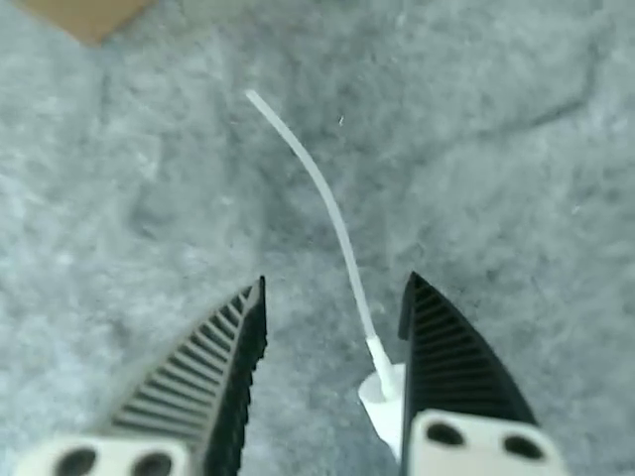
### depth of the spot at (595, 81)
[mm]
About 152 mm

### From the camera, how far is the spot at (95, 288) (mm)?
About 166 mm

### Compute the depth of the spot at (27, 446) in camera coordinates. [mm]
About 173 mm

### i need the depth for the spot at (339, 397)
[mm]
About 165 mm

